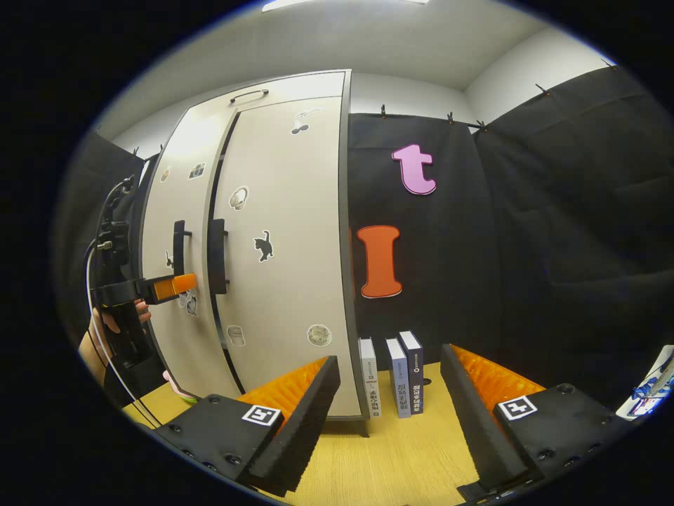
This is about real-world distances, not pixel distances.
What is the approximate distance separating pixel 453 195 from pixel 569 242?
23.15 inches

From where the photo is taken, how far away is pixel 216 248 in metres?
0.359

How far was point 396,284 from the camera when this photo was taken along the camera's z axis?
91.4 cm

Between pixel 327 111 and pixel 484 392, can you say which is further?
pixel 327 111

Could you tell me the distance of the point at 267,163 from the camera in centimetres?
40.4

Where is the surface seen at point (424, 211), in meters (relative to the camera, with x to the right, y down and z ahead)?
(0.378, -0.212, 0.917)

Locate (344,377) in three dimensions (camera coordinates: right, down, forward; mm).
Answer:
(2, 279, 387)

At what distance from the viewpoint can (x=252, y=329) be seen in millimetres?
391

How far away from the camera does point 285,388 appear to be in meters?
0.101

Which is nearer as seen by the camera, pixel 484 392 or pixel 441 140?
pixel 484 392

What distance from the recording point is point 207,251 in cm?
35.7

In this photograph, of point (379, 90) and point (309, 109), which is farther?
point (379, 90)

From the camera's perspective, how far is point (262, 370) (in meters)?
0.390

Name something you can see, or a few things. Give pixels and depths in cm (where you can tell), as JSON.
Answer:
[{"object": "wooden floor", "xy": [389, 464]}, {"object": "cabinet", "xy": [283, 245], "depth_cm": 39.4}]

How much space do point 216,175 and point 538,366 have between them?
1.395 meters

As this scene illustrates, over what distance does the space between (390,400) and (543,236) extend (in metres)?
0.966

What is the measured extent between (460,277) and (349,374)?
2.540 ft

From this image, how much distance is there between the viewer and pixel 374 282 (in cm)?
91.4
